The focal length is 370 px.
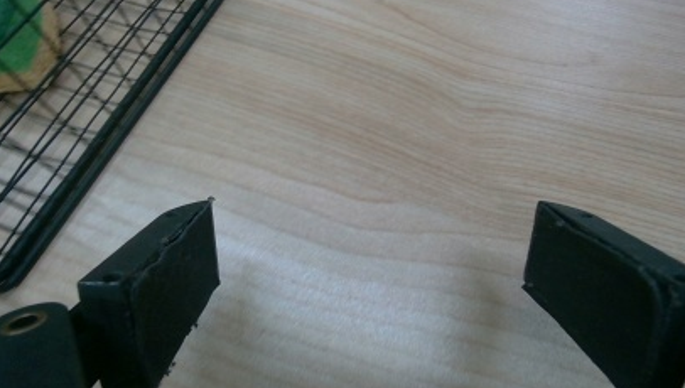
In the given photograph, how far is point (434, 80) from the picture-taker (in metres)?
0.146

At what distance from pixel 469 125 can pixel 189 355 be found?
12.0 cm

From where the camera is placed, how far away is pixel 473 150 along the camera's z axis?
0.132 meters

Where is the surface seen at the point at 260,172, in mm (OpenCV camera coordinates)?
(-28, -7, 125)

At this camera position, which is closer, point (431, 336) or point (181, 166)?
point (431, 336)

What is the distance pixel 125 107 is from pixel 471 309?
0.136 metres

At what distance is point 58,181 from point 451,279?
5.18 inches

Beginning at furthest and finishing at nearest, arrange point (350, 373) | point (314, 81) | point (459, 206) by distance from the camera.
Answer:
point (314, 81), point (459, 206), point (350, 373)

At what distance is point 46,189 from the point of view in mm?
119

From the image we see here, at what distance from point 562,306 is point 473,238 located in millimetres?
39

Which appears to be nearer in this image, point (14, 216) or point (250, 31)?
point (14, 216)

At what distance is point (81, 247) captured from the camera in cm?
11.2

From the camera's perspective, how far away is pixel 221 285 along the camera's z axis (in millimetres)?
109

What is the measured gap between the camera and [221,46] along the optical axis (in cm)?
15.0

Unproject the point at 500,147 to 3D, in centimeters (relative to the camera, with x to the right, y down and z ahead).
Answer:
(5.7, -1.7, 13.3)

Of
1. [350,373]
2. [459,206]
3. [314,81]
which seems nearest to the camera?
[350,373]

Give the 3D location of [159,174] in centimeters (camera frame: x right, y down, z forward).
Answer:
(-6.2, -0.7, 12.4)

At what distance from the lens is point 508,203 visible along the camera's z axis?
124 millimetres

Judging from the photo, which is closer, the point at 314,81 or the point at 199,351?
the point at 199,351

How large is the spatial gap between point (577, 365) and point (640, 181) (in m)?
0.071

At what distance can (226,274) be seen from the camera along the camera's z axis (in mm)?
110

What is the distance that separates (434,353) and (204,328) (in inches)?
2.58

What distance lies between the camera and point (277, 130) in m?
0.133
